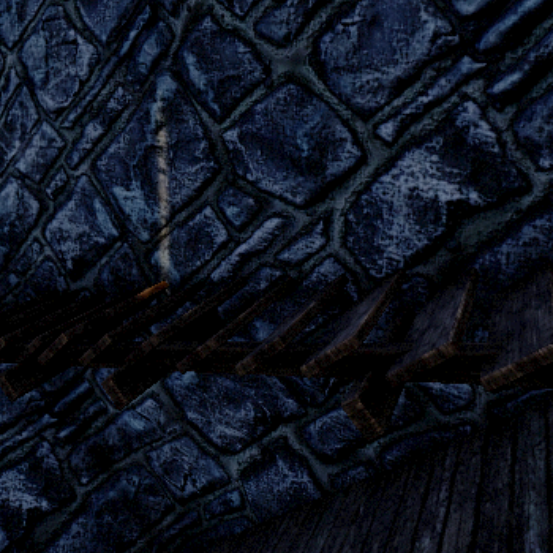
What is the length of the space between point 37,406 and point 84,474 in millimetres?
765

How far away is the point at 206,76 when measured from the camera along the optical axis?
330 centimetres

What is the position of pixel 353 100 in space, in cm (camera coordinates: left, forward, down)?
(-45, 293, -106)

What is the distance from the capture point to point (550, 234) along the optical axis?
273 cm

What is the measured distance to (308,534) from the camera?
3.64 metres

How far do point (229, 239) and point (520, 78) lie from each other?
207 centimetres

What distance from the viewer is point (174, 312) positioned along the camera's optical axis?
4.09 metres

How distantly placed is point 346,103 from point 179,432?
3.10 metres

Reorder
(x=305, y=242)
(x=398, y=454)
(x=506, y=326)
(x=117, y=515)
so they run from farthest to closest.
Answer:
(x=117, y=515) > (x=398, y=454) > (x=305, y=242) > (x=506, y=326)

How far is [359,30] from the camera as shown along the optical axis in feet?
9.13

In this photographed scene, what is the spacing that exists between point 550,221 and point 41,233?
158 inches

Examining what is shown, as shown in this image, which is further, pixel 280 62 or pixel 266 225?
pixel 266 225

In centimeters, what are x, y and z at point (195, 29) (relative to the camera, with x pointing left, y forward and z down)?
(55, 322, -166)

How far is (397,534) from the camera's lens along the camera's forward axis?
2.92 meters

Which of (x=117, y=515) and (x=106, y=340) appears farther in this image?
(x=117, y=515)

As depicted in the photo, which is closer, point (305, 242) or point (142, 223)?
point (305, 242)

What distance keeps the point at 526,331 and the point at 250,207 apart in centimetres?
192

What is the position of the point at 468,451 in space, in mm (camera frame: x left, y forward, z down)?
(-1132, 3155, 1014)

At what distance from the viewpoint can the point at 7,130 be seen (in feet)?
14.1

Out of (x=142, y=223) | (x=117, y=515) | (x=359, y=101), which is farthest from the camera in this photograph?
(x=117, y=515)

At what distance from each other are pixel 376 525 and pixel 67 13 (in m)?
4.11

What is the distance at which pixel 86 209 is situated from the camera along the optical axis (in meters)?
4.18

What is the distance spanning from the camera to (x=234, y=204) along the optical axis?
3.52 m
